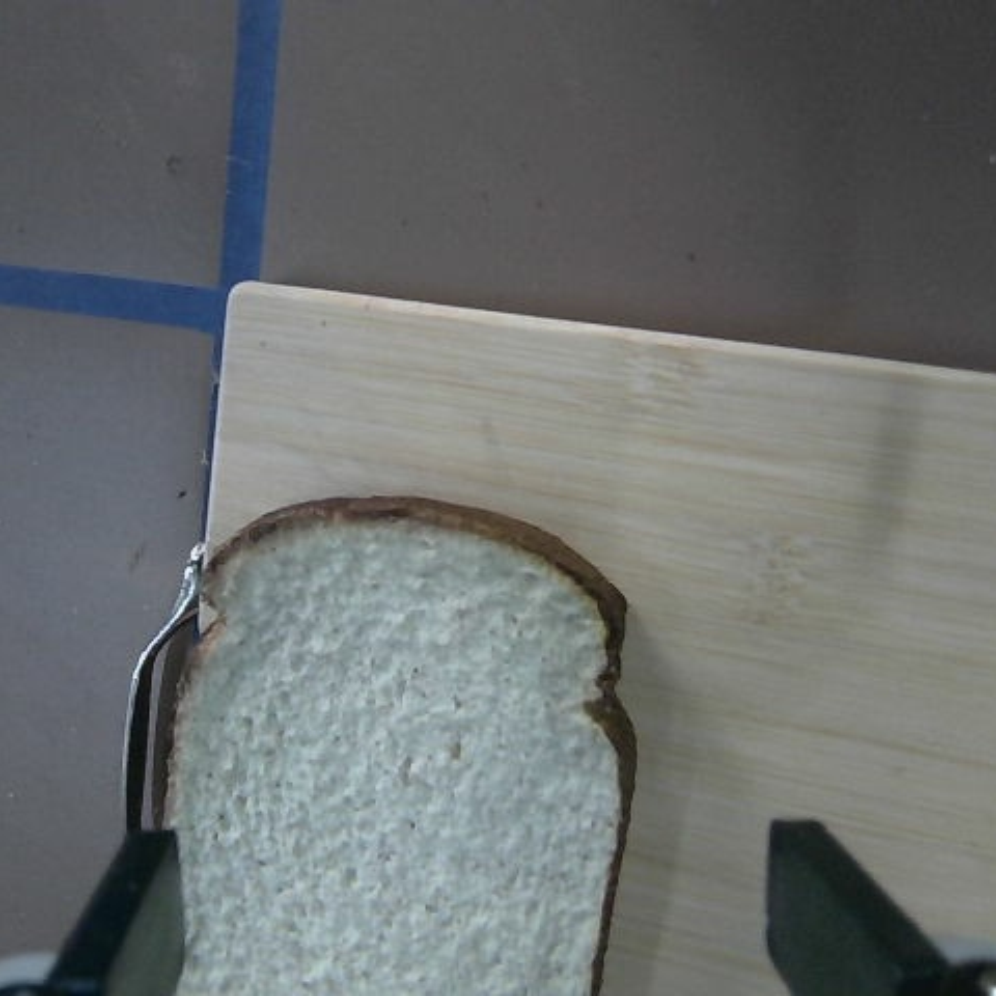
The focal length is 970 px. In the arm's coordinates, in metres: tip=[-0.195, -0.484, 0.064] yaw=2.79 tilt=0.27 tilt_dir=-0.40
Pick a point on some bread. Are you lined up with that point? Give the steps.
Bread: pixel (399, 797)
Where the gripper would land: (504, 760)
Gap right in the image: about -0.024 m
Gap up in the image: about -0.011 m
Image right, in the arm's axes = (cos(yaw), sin(yaw)) = (cos(2.79), sin(2.79)) = (-0.939, 0.344)
Image up, in the arm's axes = (-sin(yaw), cos(yaw)) = (-0.344, -0.939)
Move = gap right * image right + gap up * image up = -0.024 * (-0.939, 0.344) + (-0.011) * (-0.344, -0.939) = (0.026, 0.002) m
New position = tip + move = (-0.195, -0.484) + (0.026, 0.002) = (-0.169, -0.482) m
Length of the move = sqrt(0.026^2 + 0.002^2) = 0.026 m
Lined up (within 0.02 m)? 0.026 >= 0.02, so no
